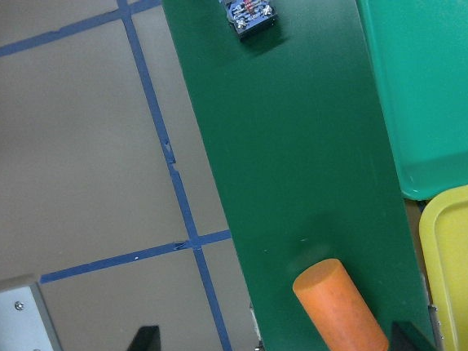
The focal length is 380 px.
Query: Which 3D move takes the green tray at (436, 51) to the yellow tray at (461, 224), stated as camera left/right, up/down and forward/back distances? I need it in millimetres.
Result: 38 millimeters to the right / 168 millimeters down / 25 millimeters forward
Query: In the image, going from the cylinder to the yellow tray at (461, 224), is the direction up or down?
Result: Up
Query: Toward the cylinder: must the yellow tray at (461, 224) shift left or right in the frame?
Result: Left
